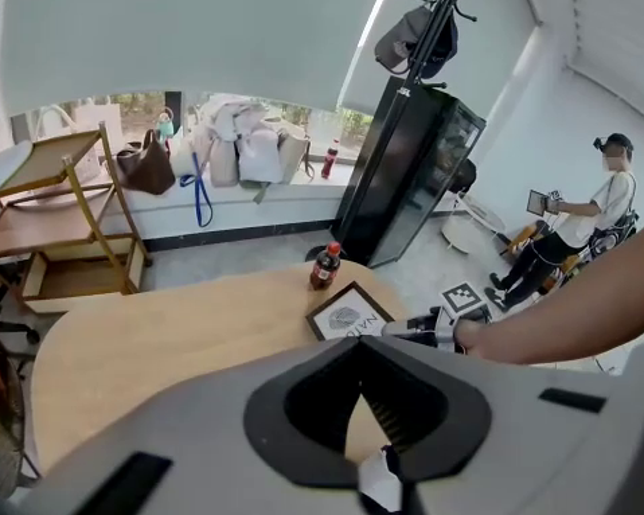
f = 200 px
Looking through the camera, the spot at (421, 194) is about ninety-one centimetres away.
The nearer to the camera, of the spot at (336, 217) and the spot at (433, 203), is the spot at (433, 203).
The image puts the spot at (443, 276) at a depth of one hundred forty-eight centimetres.
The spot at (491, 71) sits ninety-five centimetres from the camera.
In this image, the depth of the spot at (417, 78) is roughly fifty centimetres.
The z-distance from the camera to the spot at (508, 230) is two hundred ten centimetres.
